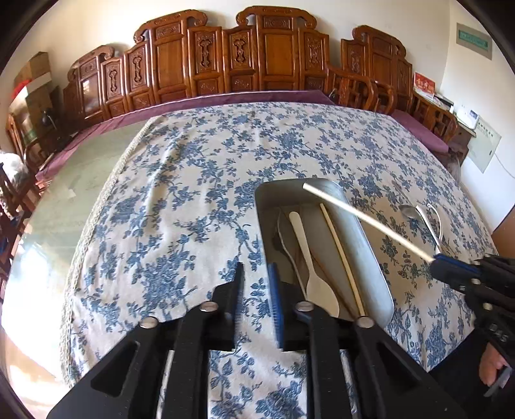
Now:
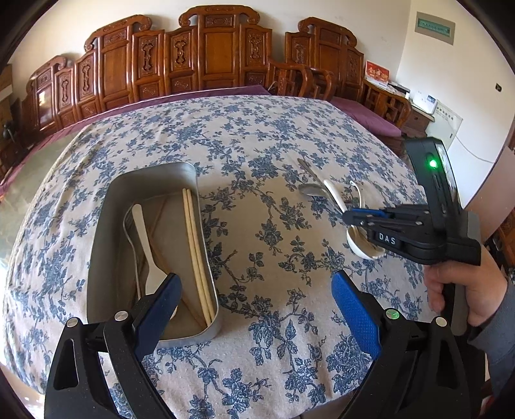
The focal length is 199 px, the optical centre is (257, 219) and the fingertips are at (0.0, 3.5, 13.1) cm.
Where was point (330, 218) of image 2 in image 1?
[422, 236]
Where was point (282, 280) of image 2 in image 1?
[401, 284]
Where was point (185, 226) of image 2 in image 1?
[332, 238]
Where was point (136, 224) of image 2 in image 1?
[296, 232]
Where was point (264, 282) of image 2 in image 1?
[391, 286]
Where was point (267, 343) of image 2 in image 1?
[396, 332]
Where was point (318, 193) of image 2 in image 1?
[411, 214]
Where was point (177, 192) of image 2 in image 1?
[309, 204]
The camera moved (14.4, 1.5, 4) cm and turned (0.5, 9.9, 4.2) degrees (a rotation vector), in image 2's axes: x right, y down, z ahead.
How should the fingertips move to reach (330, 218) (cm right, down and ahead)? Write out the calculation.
Same point in image 1: (422, 236)
Lens distortion: too large to triangulate
Depth: about 27.1 cm
Right of the camera: about 10.5 cm
Down from the camera: about -0.1 cm
From the fingertips = (right, down, depth) - fingertips = (10.5, -0.1, 27.1) - (0.0, 3.5, 13.1) = (10.5, -3.6, 14.0) cm
If I closed now, would that point be between the fingertips? no
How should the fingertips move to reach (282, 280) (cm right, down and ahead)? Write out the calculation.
Same point in image 1: (401, 284)
Lens distortion: too large to triangulate
Depth: about 20.8 cm
Right of the camera: about 2.8 cm
Down from the camera: about 6.6 cm
From the fingertips = (right, down, depth) - fingertips = (2.8, 6.6, 20.8) - (0.0, 3.5, 13.1) = (2.8, 3.1, 7.7) cm
If I closed now, would that point be between the fingertips? no
